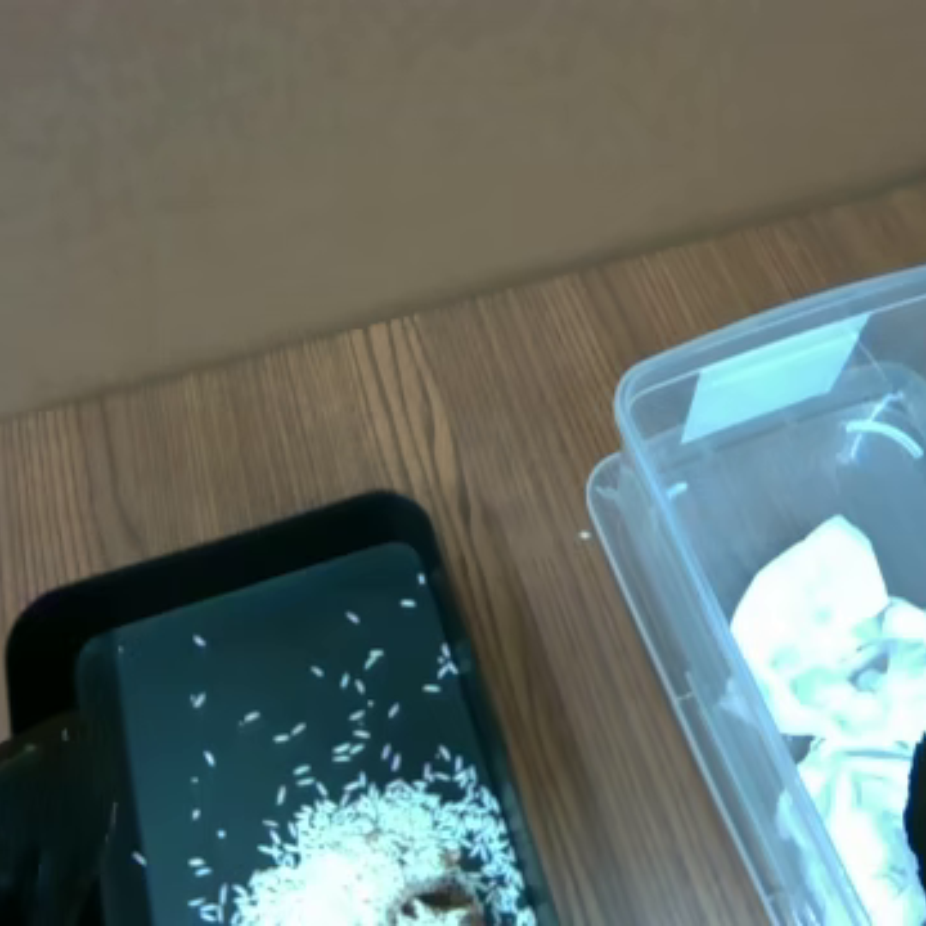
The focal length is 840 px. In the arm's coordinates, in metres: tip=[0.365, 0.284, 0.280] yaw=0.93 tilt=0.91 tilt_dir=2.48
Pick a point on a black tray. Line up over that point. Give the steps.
Black tray: pixel (212, 621)
Spot straight below the gripper: (496, 838)
Offset right in the image ≈ -0.137 m
Offset up in the image ≈ 0.093 m
Image right, in the arm's axes = (cos(yaw), sin(yaw)) = (cos(0.93), sin(0.93)) = (0.598, 0.802)
Image up, in the arm's axes = (-sin(yaw), cos(yaw)) = (-0.802, 0.598)
Move = offset right × image right + offset up × image up = -0.137 × (0.598, 0.802) + 0.093 × (-0.802, 0.598) = (-0.157, -0.054) m
New position = tip + move = (0.365, 0.284) + (-0.157, -0.054) = (0.208, 0.230) m
Length of the move = √((-0.157)² + (-0.054)²) = 0.166 m
Lined up to begin with (within 0.02 m)? 0.166 ≥ 0.02, so no
